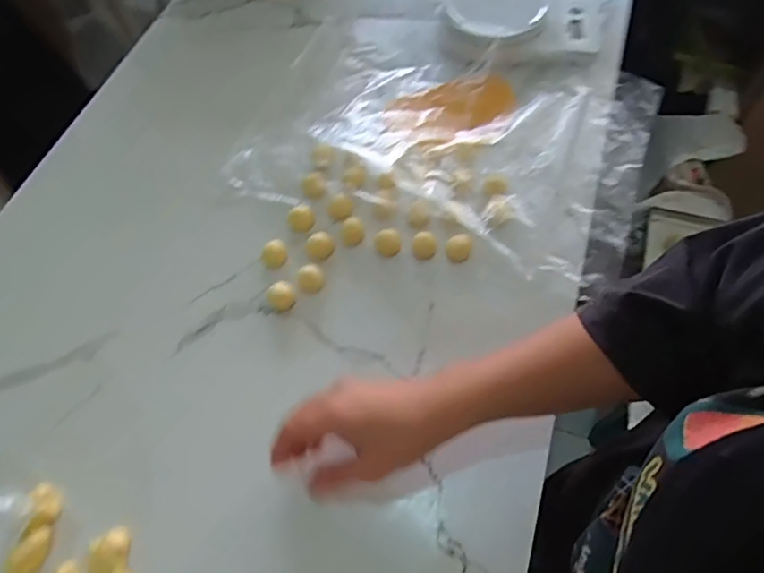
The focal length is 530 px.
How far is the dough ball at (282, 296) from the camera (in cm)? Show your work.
Edges: (280, 280), (280, 313)
Physical span ≈ 3.0 cm
Span in pixels = 313 − 280 = 33 px
Depth = focal length × physical span ÷ span in pixels = 530 × 3.0 ÷ 33 = 48.2 cm
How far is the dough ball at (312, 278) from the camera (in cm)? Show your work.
Edges: (311, 263), (311, 293)
Physical span ≈ 2.9 cm
Span in pixels = 293 − 263 = 30 px
Depth = focal length × physical span ÷ span in pixels = 530 × 2.9 ÷ 30 = 51.2 cm
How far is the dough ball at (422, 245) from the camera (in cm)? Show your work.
Edges: (424, 230), (424, 260)
Physical span ≈ 2.9 cm
Span in pixels = 260 − 230 = 30 px
Depth = focal length × physical span ÷ span in pixels = 530 × 2.9 ÷ 30 = 51.2 cm
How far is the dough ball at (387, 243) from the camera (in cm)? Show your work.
Edges: (387, 228), (387, 257)
Physical span ≈ 2.9 cm
Span in pixels = 257 − 228 = 29 px
Depth = focal length × physical span ÷ span in pixels = 530 × 2.9 ÷ 29 = 53.0 cm
